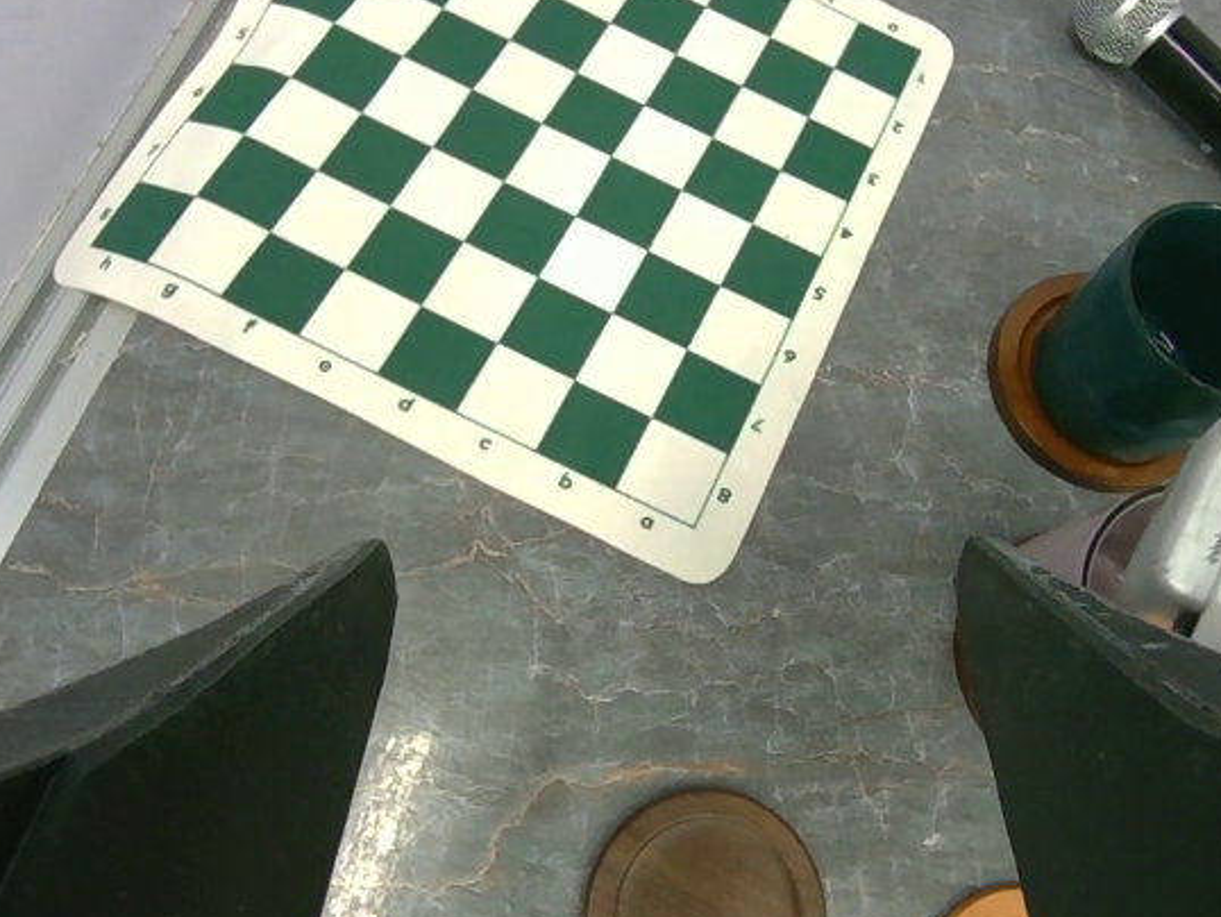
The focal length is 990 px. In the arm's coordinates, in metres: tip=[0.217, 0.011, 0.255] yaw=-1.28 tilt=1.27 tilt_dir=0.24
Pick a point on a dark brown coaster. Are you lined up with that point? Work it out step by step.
Dark brown coaster: at (704, 890)
Going straight down, the gripper lands at: (577, 731)
Gap right in the picture ≈ 0.048 m
Gap up in the picture ≈ -0.056 m
Picture right, in the arm's axes = (cos(yaw), sin(yaw)) = (cos(-1.28), sin(-1.28)) = (0.287, -0.958)
Picture up, in the arm's axes = (-sin(yaw), cos(yaw)) = (0.958, 0.287)
Move = gap right · picture right + gap up · picture up = 0.048 · (0.287, -0.958) + (-0.056) · (0.958, 0.287) = (-0.040, -0.062) m
New position = tip + move = (0.217, 0.011) + (-0.040, -0.062) = (0.177, -0.051) m
Distance to move = √((-0.040)² + (-0.062)²) = 0.074 m
Lined up (within 0.02 m)? 0.074 ≥ 0.02, so no
